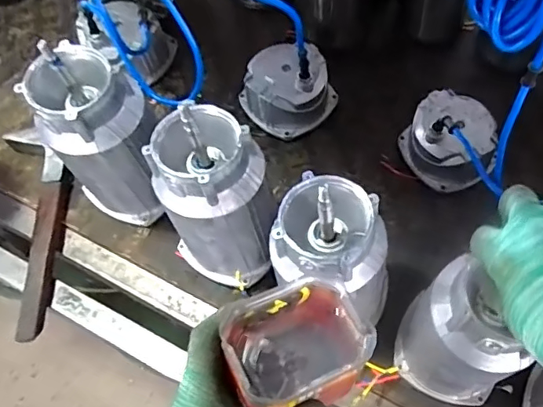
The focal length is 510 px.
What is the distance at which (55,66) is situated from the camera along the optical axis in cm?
56.4

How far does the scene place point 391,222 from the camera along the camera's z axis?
710 millimetres

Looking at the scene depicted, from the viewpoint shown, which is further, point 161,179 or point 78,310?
point 78,310

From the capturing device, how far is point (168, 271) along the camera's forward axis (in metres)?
0.707

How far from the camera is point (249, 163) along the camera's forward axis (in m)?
0.555

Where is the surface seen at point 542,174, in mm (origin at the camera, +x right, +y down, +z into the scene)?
(412, -46, 724)

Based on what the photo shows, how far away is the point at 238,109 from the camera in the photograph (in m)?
0.847

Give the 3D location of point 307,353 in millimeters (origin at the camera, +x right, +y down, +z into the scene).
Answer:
(30, 118, 392)

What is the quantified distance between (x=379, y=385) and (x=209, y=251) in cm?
25.9

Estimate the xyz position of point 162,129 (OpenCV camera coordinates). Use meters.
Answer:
(-0.106, -0.073, 0.544)

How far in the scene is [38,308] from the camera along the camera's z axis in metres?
0.691

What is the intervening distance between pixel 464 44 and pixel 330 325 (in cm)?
64.6

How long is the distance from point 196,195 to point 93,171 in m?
0.184

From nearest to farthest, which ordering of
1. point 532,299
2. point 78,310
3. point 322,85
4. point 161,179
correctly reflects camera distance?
point 532,299 → point 161,179 → point 78,310 → point 322,85

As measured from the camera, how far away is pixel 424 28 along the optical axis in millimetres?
877

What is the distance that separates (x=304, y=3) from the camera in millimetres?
836

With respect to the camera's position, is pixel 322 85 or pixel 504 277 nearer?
pixel 504 277

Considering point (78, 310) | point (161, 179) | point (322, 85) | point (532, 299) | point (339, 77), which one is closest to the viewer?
point (532, 299)

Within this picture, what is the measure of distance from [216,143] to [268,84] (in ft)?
0.743

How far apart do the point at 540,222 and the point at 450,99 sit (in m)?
0.430

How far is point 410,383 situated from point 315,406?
0.997 feet

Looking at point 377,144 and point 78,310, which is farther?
point 377,144

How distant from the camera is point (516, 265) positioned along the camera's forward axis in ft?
0.995
